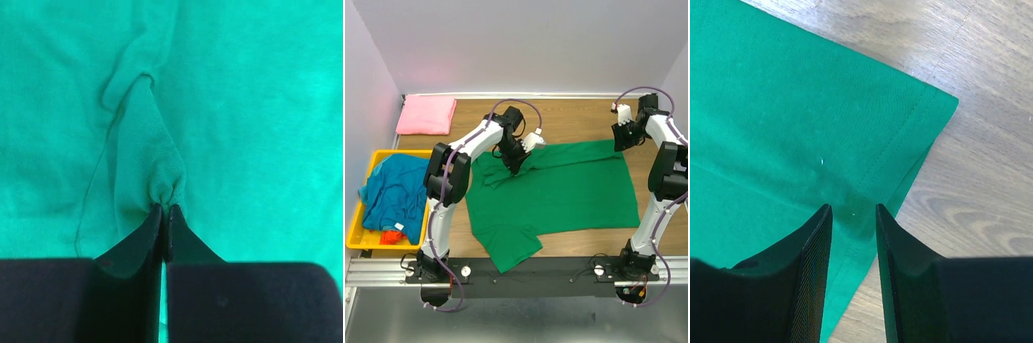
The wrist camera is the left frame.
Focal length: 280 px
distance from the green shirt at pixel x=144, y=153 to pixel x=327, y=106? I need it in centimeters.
About 11.6 cm.
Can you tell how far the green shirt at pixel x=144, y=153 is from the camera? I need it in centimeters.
About 15.6 cm.
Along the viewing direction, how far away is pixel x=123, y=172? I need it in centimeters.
About 15.8 cm.
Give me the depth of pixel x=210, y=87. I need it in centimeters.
About 15.3 cm.
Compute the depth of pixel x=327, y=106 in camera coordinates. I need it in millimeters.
About 169 mm.
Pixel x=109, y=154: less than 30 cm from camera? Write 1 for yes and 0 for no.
1
